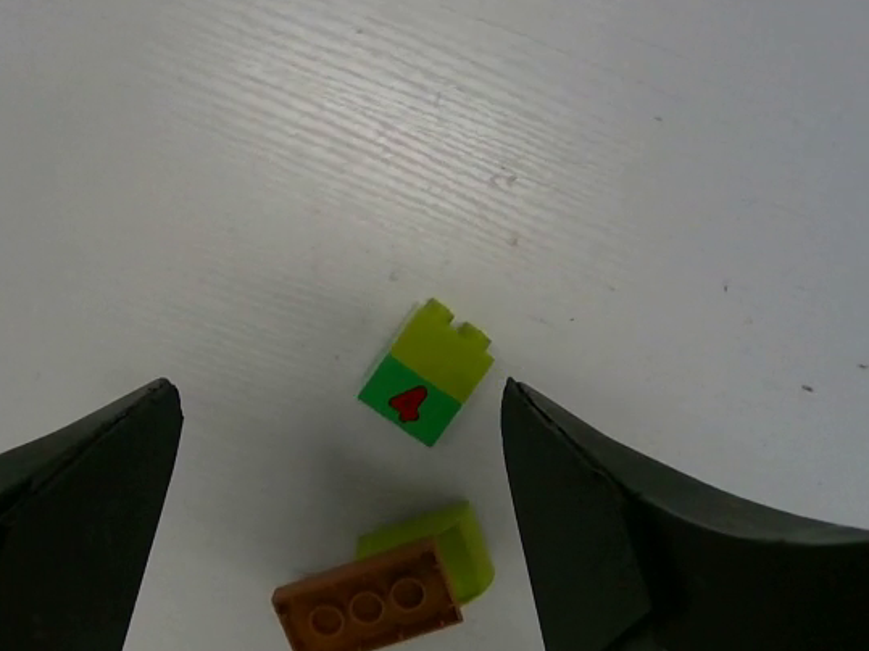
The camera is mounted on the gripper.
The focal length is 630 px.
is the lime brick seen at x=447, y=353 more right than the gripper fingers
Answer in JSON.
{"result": true}
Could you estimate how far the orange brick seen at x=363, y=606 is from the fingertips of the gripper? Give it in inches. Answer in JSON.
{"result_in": 4.8}
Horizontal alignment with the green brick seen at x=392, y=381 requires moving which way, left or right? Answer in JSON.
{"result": "right"}
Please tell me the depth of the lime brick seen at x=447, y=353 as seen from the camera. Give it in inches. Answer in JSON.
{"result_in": 8.5}
